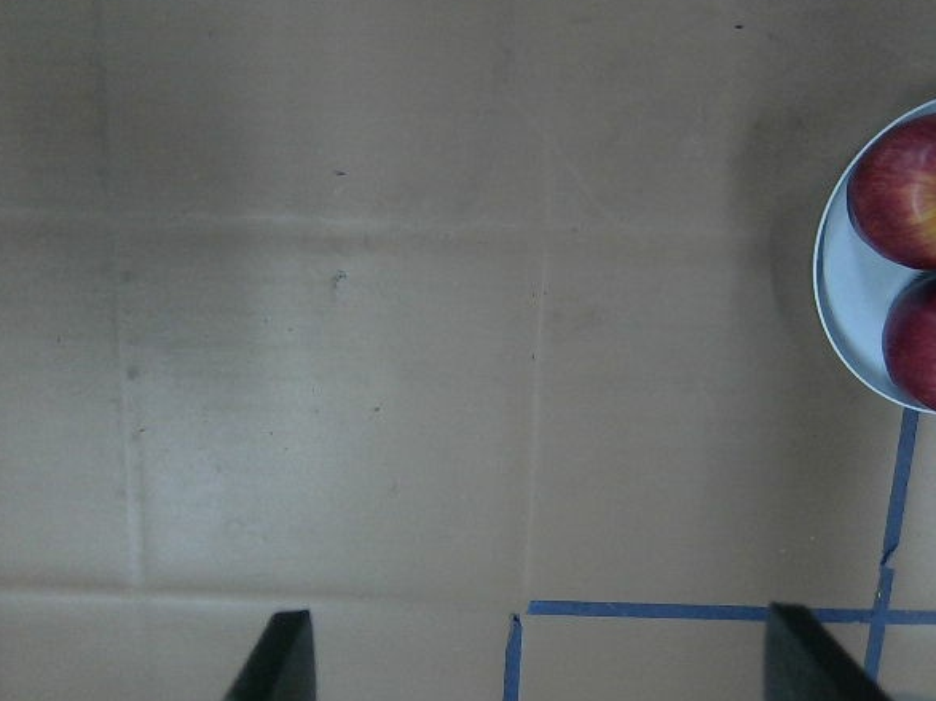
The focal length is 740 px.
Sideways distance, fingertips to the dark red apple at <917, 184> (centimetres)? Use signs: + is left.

-19.8

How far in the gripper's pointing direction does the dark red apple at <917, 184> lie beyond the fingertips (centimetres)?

21.3

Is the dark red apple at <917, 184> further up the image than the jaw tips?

yes

